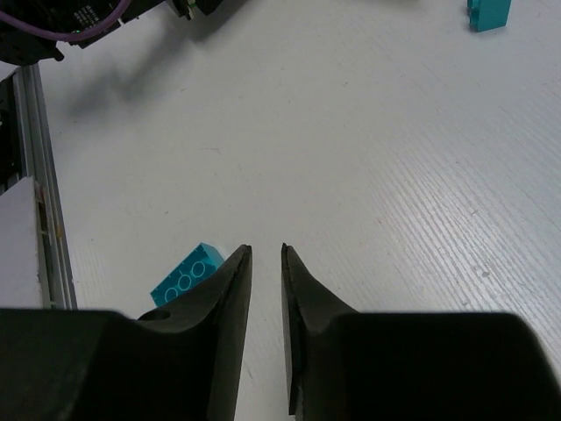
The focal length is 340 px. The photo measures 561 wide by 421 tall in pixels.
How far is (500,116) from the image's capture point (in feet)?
0.786

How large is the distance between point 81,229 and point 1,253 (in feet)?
0.439

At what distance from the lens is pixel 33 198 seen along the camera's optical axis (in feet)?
1.422

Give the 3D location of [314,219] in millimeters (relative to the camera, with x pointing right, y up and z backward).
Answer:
(27, -3, -274)

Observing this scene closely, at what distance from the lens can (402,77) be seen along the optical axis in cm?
27.8

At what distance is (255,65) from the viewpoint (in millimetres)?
349

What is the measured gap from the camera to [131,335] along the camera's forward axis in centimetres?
4.3

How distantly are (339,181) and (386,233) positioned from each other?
0.184 ft

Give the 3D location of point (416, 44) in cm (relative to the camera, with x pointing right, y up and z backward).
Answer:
(11.3, 14.2, -28.2)

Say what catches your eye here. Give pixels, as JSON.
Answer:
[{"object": "cyan brick", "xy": [188, 276]}]

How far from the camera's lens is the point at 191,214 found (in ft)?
1.068

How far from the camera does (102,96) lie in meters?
0.444

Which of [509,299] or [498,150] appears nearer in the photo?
[509,299]

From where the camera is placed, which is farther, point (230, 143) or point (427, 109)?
point (230, 143)

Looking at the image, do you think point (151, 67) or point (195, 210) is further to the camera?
point (151, 67)

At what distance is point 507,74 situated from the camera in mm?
246

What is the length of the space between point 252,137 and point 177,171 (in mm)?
87

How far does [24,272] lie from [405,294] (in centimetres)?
41.6
